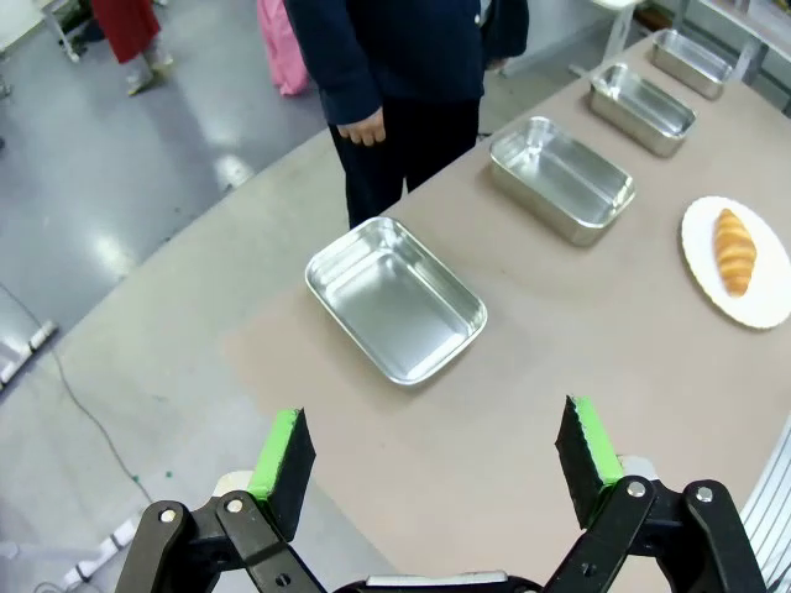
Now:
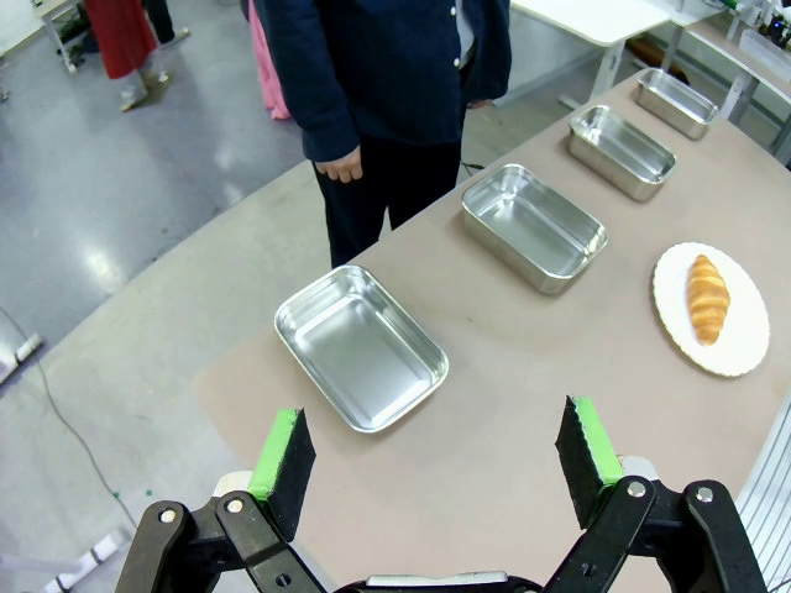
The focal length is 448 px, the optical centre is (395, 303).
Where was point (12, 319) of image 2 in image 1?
[26, 307]
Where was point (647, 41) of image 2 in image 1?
[654, 10]
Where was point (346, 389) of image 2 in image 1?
[381, 344]
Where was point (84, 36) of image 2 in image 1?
[85, 26]
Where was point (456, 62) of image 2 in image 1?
[477, 19]
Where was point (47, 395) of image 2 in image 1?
[63, 382]
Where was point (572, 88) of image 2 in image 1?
[582, 57]
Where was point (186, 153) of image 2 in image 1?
[195, 134]
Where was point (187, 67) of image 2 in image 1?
[192, 49]
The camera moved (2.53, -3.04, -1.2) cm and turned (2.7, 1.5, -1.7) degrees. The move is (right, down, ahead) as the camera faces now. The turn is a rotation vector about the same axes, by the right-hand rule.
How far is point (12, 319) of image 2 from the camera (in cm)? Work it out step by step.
In image 1: (26, 307)
Lens distortion: too large to triangulate
Depth ≈ 158.4 cm
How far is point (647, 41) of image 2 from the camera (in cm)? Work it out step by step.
In image 1: (654, 10)
Lens distortion: too large to triangulate
Depth ≈ 259.4 cm
